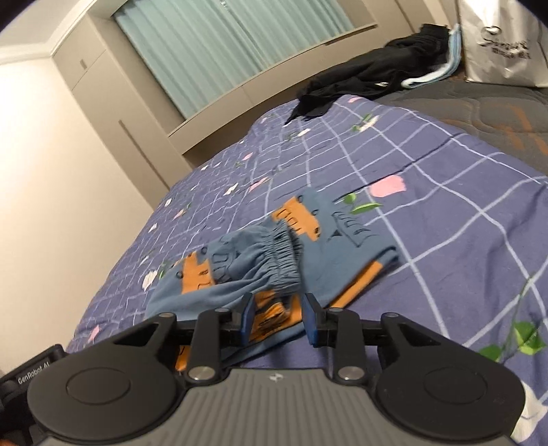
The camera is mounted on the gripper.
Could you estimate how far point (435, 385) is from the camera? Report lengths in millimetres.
45
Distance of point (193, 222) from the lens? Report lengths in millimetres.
583
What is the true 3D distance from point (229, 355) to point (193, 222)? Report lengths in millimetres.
460
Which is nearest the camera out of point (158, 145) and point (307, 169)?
point (307, 169)
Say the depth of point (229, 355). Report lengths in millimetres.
172
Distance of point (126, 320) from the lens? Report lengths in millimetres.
377
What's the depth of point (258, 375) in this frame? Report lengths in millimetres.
56
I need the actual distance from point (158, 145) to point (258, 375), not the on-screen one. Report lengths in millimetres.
2131
